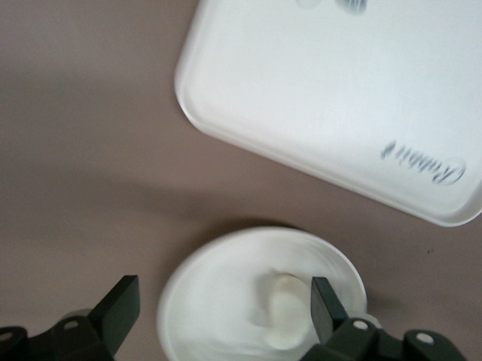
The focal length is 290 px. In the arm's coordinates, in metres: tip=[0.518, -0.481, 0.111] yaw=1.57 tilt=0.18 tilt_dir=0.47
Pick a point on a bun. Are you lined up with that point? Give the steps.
Bun: at (283, 310)
Where the gripper would land: (222, 221)
Error right in the image ~ 0.060 m
Error up in the image ~ -0.102 m
Image right, in the arm's axes = (cos(yaw), sin(yaw)) = (cos(1.57), sin(1.57)) = (0.001, 1.000)
Image up, in the arm's axes = (-sin(yaw), cos(yaw)) = (-1.000, 0.001)
Move = error right * image right + error up * image up = 0.060 * (0.001, 1.000) + (-0.102) * (-1.000, 0.001) = (0.102, 0.060) m
Goal = tip + move = (0.518, -0.481) + (0.102, 0.060) = (0.620, -0.421) m
Distance to move = sqrt(0.102**2 + 0.060**2) = 0.118 m
Lined up (within 0.02 m)? 0.118 >= 0.02, so no
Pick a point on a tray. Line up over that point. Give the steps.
Tray: at (323, 98)
Where the gripper would land: (222, 221)
Error right in the image ~ 0.089 m
Error up in the image ~ 0.109 m
Image right, in the arm's axes = (cos(yaw), sin(yaw)) = (cos(1.57), sin(1.57)) = (0.001, 1.000)
Image up, in the arm's axes = (-sin(yaw), cos(yaw)) = (-1.000, 0.001)
Move = error right * image right + error up * image up = 0.089 * (0.001, 1.000) + 0.109 * (-1.000, 0.001) = (-0.109, 0.089) m
Goal = tip + move = (0.518, -0.481) + (-0.109, 0.089) = (0.409, -0.392) m
Distance to move = sqrt((-0.109)**2 + 0.089**2) = 0.141 m
Already lined up (within 0.02 m)? 0.141 >= 0.02, so no
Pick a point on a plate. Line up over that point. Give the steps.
Plate: at (211, 300)
Where the gripper would land: (222, 221)
Error right in the image ~ -0.014 m
Error up in the image ~ -0.084 m
Image right, in the arm's axes = (cos(yaw), sin(yaw)) = (cos(1.57), sin(1.57)) = (0.001, 1.000)
Image up, in the arm's axes = (-sin(yaw), cos(yaw)) = (-1.000, 0.001)
Move = error right * image right + error up * image up = -0.014 * (0.001, 1.000) + (-0.084) * (-1.000, 0.001) = (0.084, -0.014) m
Goal = tip + move = (0.518, -0.481) + (0.084, -0.014) = (0.602, -0.495) m
Distance to move = sqrt(0.084**2 + (-0.014)**2) = 0.085 m
Already lined up (within 0.02 m)? 0.085 >= 0.02, so no
